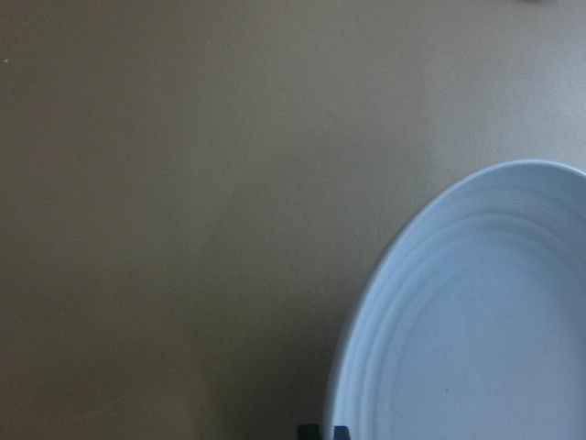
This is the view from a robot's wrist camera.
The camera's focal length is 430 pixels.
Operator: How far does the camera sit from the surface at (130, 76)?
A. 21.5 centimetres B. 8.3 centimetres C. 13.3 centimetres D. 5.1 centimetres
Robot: A
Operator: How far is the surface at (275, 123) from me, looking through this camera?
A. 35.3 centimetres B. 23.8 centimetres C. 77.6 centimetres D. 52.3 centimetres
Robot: B
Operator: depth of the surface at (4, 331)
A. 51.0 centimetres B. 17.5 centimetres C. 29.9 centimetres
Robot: B
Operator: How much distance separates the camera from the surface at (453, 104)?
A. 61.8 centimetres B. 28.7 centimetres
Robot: B
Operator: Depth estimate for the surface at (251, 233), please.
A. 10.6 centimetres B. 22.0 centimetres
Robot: B
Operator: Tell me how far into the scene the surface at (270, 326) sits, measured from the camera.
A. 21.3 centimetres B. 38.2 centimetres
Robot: A
